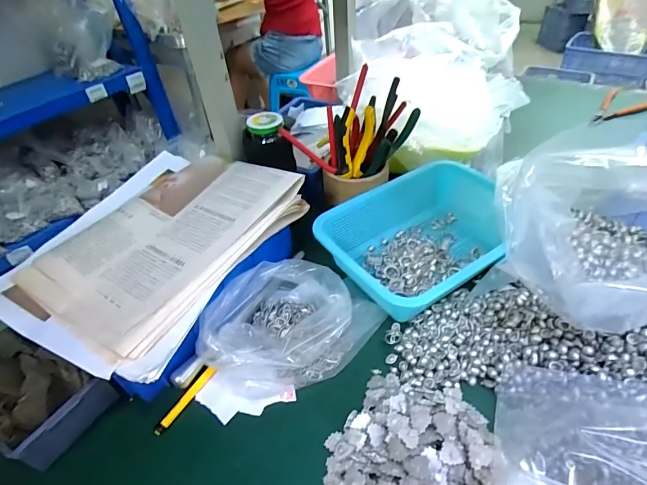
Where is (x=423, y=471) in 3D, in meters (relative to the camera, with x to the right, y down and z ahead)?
(0.083, 0.190, 0.312)

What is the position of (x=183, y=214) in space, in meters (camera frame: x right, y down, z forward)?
(-0.167, -0.032, 0.469)

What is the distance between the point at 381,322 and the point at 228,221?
21.7 centimetres

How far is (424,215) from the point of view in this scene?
0.600m

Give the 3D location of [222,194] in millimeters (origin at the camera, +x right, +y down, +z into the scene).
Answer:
(-123, -58, 481)

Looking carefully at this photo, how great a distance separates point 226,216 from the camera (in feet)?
1.472

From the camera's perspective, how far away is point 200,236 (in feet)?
1.414

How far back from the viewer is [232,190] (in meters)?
0.480

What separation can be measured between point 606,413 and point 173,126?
74.26 inches

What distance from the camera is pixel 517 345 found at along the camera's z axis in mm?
411

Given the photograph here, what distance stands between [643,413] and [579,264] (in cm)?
15.0

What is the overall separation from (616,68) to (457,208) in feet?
7.816

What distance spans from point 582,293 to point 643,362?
78 millimetres

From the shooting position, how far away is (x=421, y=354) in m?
0.425

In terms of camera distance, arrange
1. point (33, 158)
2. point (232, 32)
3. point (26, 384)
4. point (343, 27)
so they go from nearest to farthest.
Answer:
point (26, 384)
point (343, 27)
point (33, 158)
point (232, 32)

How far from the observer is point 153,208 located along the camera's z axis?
473mm

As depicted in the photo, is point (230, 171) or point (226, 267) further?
point (230, 171)

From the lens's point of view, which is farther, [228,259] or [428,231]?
[428,231]

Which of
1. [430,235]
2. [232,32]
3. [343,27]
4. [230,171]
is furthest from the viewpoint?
[232,32]

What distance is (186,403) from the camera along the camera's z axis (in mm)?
412

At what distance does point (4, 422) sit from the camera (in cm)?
36.2

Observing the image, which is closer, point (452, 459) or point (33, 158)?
point (452, 459)

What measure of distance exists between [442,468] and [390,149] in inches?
14.89
